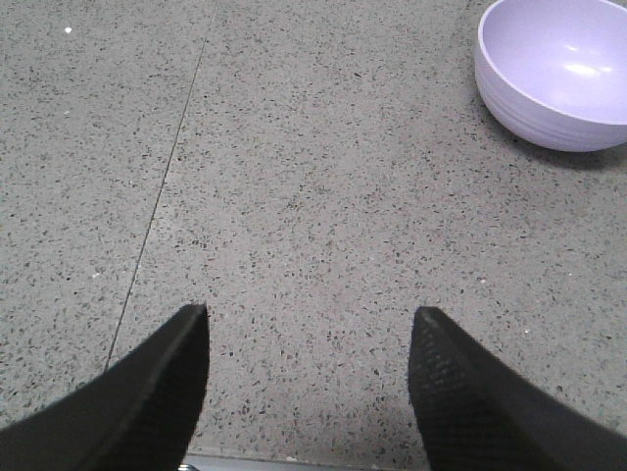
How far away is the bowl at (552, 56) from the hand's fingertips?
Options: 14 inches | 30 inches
14 inches
